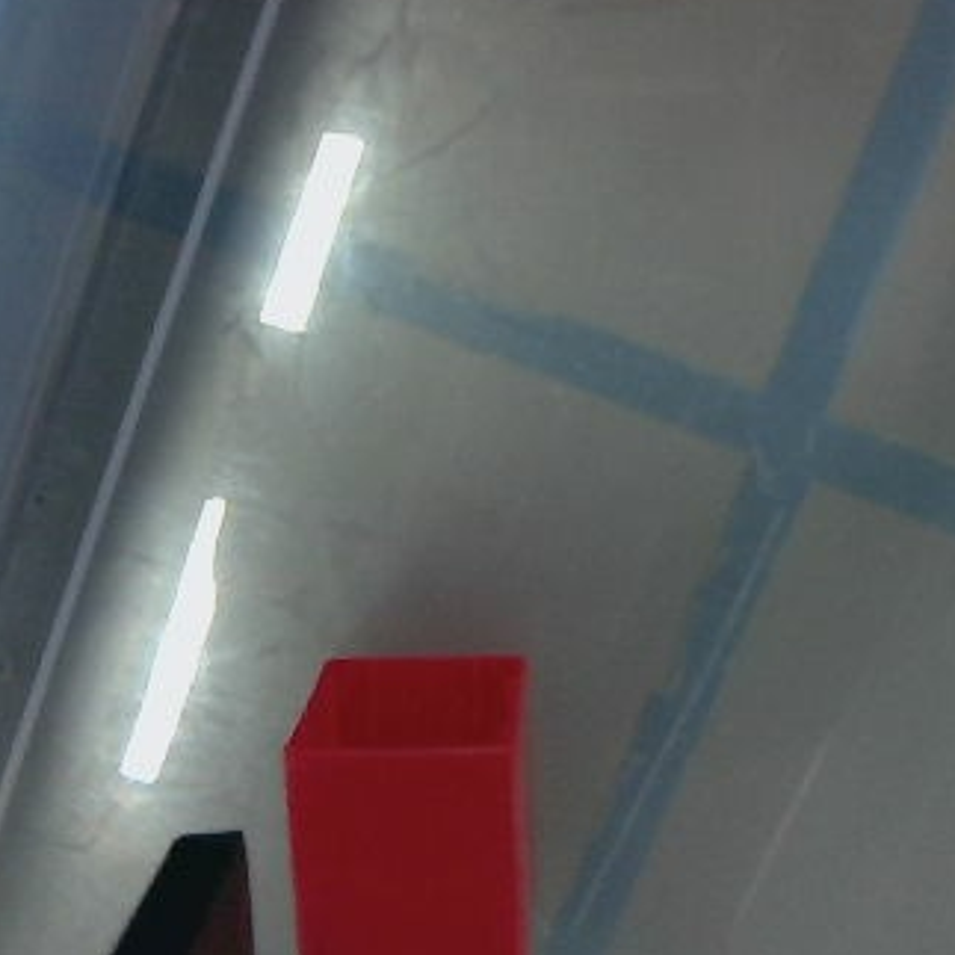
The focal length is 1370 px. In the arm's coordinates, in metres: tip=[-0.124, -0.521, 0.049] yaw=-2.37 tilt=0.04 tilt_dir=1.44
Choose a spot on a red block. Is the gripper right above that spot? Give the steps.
Red block: pixel (409, 817)
Spot straight below the gripper: (644, 687)
Error right in the picture: about -0.031 m
Error up in the picture: about -0.002 m
Picture right, in the arm's axes = (cos(yaw), sin(yaw)) = (cos(-2.37), sin(-2.37)) = (-0.717, -0.697)
Picture up, in the arm's axes = (-sin(yaw), cos(yaw)) = (0.697, -0.717)
Move = error right * picture right + error up * picture up = -0.031 * (-0.717, -0.697) + (-0.002) * (0.697, -0.717) = (0.021, 0.023) m
New position = tip + move = (-0.124, -0.521) + (0.021, 0.023) = (-0.103, -0.498) m
Distance to move = sqrt(0.021^2 + 0.023^2) = 0.031 m
Lined up (within 0.02 m)? 0.031 >= 0.02, so no
